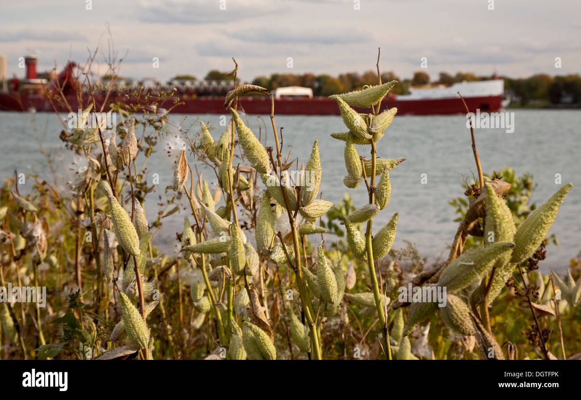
**Question:** Estimate the camera's range to the milkweed seed pod located at (x=536, y=226).
[A] 1.20 m
[B] 1.80 m
[C] 0.53 m
[D] 0.80 m
**Answer:** [D] 0.80 m

**Question:** Tell me the distance from the viewpoint to the surface at (x=522, y=249).
[A] 0.50 m
[B] 1.29 m
[C] 0.80 m
[D] 2.09 m
**Answer:** [C] 0.80 m

**Question:** In this image, which is closer: the surface at (x=448, y=293) or the surface at (x=259, y=156)?
[A] the surface at (x=259, y=156)
[B] the surface at (x=448, y=293)
**Answer:** [B] the surface at (x=448, y=293)

**Question:** Find the distance between the surface at (x=262, y=343) and the camera.
[A] 0.56 m
[B] 1.05 m
[C] 1.96 m
[D] 0.30 m
**Answer:** [B] 1.05 m

**Question:** The milkweed seed pod located at (x=536, y=226) and the surface at (x=259, y=156): distance?
[A] 0.63 m
[B] 0.34 m
**Answer:** [B] 0.34 m

